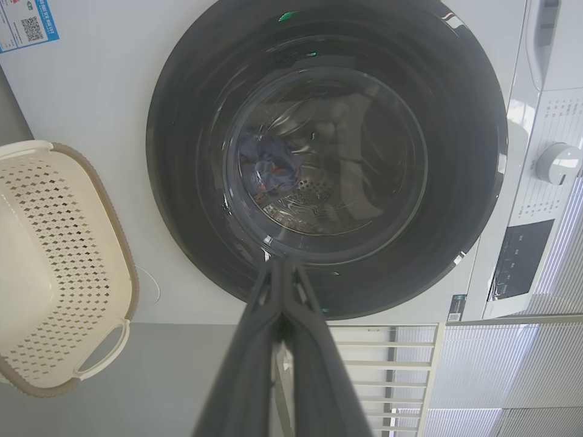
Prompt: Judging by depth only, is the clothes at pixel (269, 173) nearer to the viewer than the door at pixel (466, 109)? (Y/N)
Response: N

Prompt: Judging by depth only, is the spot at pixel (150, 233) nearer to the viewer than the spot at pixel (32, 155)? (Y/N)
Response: N

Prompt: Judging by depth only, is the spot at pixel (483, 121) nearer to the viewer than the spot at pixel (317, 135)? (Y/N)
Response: Y

